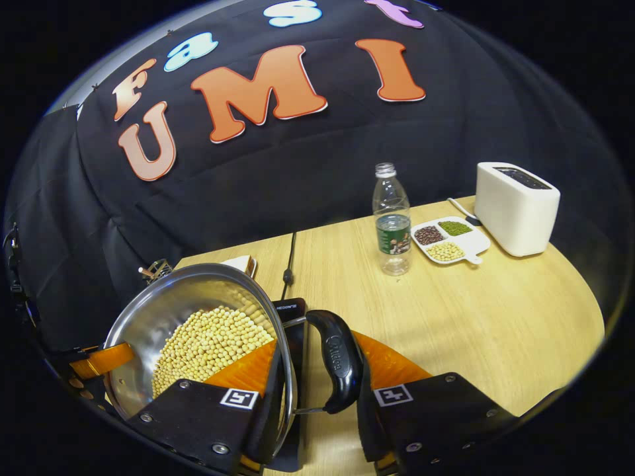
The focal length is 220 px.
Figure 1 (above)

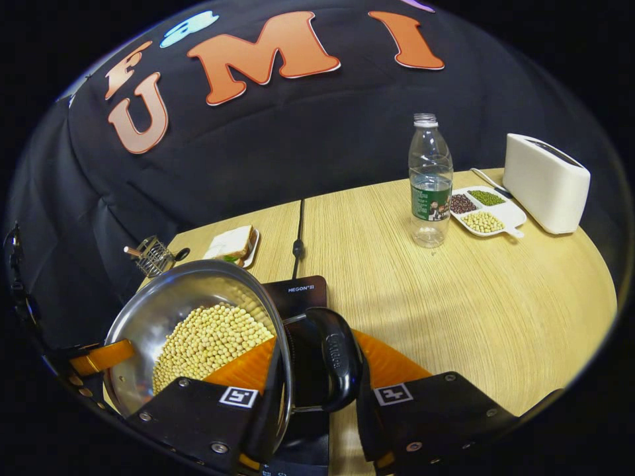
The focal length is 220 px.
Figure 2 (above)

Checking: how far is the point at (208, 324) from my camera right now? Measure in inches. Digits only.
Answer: 8.4
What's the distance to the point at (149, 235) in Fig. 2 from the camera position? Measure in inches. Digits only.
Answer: 25.0
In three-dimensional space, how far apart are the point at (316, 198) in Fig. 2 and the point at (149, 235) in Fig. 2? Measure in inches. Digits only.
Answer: 25.9
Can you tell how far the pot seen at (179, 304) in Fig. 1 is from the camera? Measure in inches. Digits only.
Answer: 8.8
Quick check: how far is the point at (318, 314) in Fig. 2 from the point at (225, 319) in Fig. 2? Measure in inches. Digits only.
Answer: 5.5
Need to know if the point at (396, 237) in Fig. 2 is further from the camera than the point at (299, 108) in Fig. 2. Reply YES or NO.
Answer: NO
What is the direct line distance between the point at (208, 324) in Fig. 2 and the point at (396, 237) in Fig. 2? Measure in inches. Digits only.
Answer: 13.0
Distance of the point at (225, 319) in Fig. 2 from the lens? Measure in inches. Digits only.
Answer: 8.4
